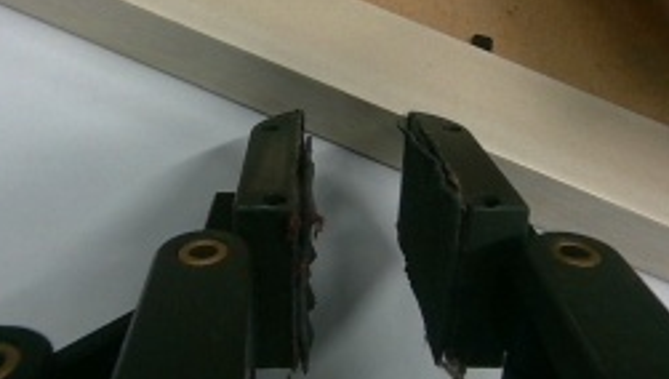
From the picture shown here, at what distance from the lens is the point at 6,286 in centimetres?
12.1

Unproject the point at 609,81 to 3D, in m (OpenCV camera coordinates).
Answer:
(0.081, -0.032, 0.174)

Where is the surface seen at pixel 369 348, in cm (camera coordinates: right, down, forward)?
(0.8, 3.6, 13.6)

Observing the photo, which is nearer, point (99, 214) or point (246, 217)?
point (246, 217)

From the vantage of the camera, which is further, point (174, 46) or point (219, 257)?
point (174, 46)

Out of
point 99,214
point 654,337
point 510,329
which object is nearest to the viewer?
point 654,337

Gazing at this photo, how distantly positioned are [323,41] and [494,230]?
3.06 inches

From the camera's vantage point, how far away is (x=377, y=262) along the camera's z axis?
0.143 metres

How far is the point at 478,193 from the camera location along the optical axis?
8.0 cm

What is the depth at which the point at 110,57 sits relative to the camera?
0.148 m

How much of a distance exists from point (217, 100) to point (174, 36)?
0.068ft

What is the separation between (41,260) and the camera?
0.125 metres

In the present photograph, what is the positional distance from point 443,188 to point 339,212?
2.51 inches

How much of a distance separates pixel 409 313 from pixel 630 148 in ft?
0.223

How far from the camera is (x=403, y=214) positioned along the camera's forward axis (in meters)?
0.107

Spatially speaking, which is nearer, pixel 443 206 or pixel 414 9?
pixel 443 206

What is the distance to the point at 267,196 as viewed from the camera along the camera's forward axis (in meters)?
0.076

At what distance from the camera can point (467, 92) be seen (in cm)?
14.2

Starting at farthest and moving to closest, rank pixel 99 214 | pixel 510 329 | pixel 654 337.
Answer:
pixel 99 214 > pixel 510 329 > pixel 654 337

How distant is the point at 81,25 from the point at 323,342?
100 mm

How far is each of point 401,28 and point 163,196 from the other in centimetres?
7.2

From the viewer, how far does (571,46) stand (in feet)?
0.578

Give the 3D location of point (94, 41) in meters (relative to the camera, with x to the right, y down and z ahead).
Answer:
(-0.064, -0.039, 0.147)
